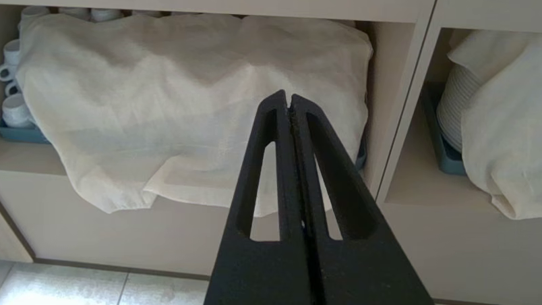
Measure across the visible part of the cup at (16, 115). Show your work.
Physical span ≈ 7.2 cm
Edge pixels: (7, 97), (22, 128)
Span in pixels = sqrt((22 - 7)^2 + (128 - 97)^2) = 34 px
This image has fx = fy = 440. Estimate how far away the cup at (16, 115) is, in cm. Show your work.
Depth = focal length * physical span / span in pixels = 440 * 7.2 / 34 = 93.2 cm
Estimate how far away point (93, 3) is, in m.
0.609
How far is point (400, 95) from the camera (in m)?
0.676
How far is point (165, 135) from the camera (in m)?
0.893
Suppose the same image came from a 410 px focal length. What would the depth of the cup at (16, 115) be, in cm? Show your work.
Depth = focal length * physical span / span in pixels = 410 * 7.2 / 34 = 86.8 cm
